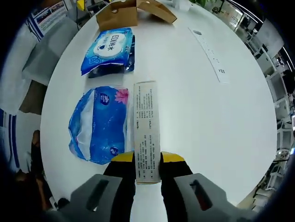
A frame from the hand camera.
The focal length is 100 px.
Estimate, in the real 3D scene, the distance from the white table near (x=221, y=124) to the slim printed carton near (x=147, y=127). 180 mm.
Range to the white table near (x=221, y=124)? 170 mm.
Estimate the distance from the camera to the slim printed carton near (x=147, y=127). 101 mm.
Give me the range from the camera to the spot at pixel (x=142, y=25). 276 mm.
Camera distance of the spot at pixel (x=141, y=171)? 85 mm.
